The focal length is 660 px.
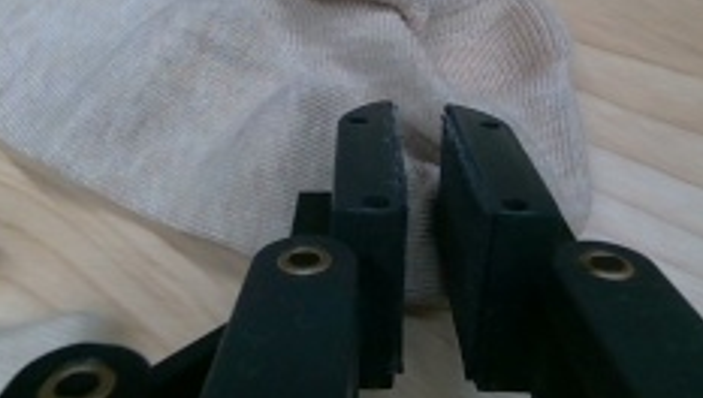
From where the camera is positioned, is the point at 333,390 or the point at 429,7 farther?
the point at 429,7

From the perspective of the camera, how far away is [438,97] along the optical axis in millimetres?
102

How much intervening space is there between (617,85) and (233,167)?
0.075m

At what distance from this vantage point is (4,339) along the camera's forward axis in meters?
0.093

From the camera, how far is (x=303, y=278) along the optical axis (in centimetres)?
6.7

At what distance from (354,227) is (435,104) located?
0.117ft

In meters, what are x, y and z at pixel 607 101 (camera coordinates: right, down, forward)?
(0.049, -0.019, 0.122)

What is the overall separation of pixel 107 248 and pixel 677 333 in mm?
87

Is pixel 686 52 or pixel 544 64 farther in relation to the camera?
pixel 686 52

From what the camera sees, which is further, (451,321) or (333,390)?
(451,321)

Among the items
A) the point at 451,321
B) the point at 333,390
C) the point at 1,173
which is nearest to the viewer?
the point at 333,390

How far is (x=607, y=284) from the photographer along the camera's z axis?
0.066 metres

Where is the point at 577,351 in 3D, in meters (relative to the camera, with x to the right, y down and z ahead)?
(0.022, 0.014, 0.063)

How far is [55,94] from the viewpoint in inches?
4.02

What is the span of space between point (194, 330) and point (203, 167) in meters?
0.026

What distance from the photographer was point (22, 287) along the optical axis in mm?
108

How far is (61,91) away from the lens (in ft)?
0.336

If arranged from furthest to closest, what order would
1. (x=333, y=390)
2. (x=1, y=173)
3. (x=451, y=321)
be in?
1. (x=1, y=173)
2. (x=451, y=321)
3. (x=333, y=390)

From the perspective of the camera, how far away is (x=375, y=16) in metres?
0.111

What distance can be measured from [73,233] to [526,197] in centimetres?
7.6

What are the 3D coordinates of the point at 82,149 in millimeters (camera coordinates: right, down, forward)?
(-41, -8, 100)

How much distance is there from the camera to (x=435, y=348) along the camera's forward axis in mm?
104
